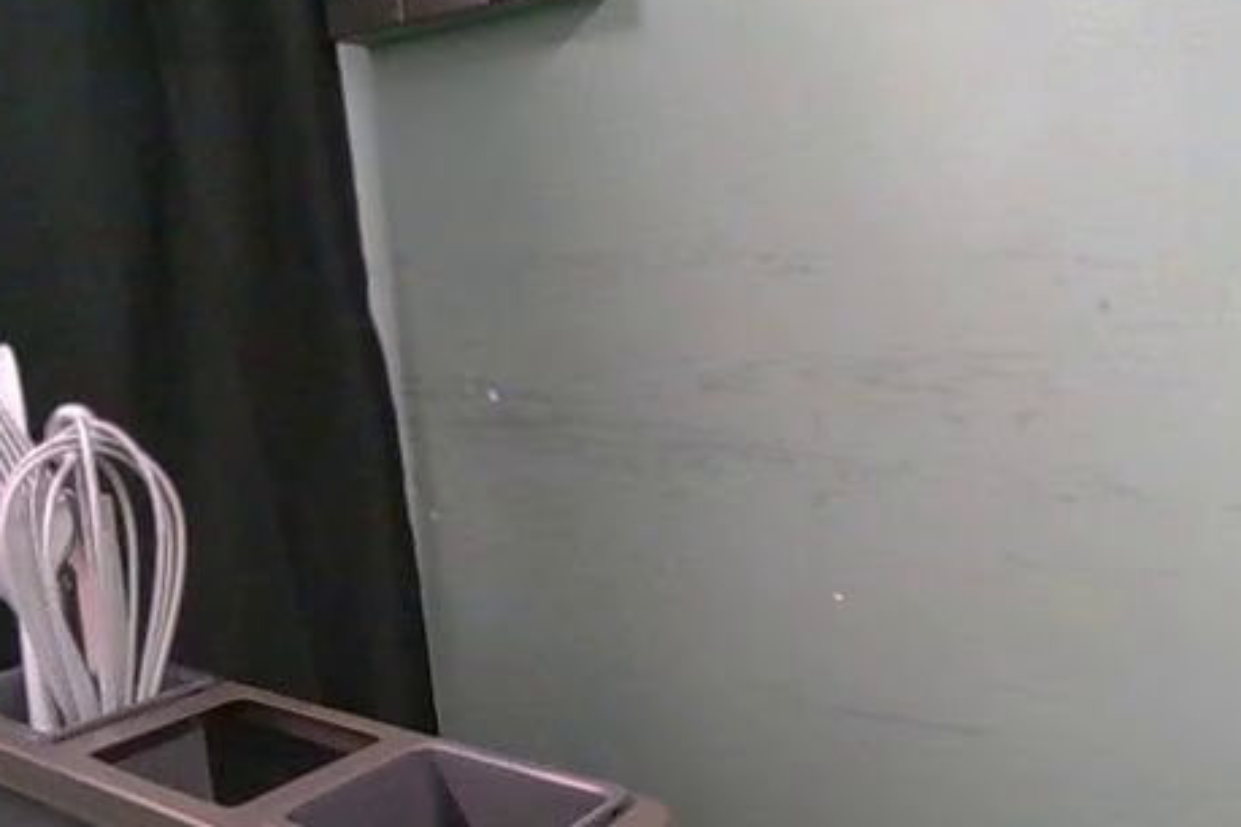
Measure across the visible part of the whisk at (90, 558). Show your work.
Actual size ≈ 5.0 cm
Opposite edges: (6, 587), (186, 527)
Size in pixels = √((186 - 6)² + (587 - 527)²) = 190 px
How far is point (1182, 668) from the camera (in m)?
0.659
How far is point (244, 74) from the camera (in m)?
0.832
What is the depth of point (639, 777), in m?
0.912
